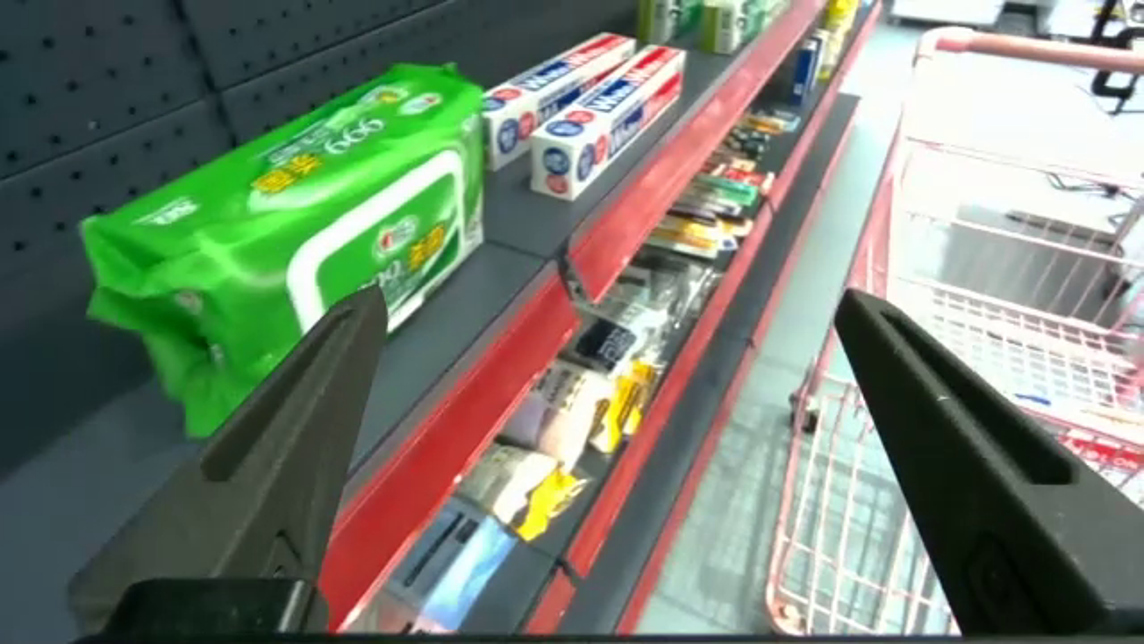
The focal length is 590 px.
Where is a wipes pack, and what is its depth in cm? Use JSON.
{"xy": [294, 233], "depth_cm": 23.8}
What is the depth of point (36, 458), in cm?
28.3
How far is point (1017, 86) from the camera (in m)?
2.816
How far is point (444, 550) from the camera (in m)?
0.631
